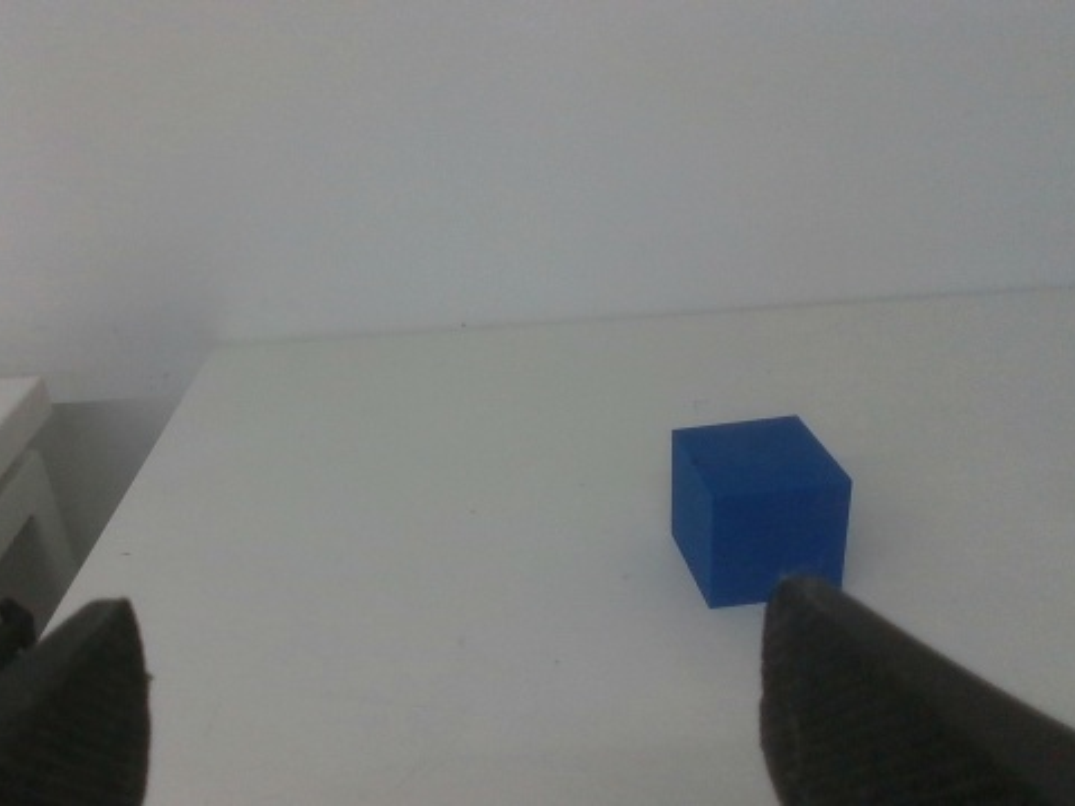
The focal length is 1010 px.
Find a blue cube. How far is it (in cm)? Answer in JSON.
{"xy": [760, 482], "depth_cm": 36.5}
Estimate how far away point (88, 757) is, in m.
0.101
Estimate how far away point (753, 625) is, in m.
0.375
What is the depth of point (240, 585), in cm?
43.3
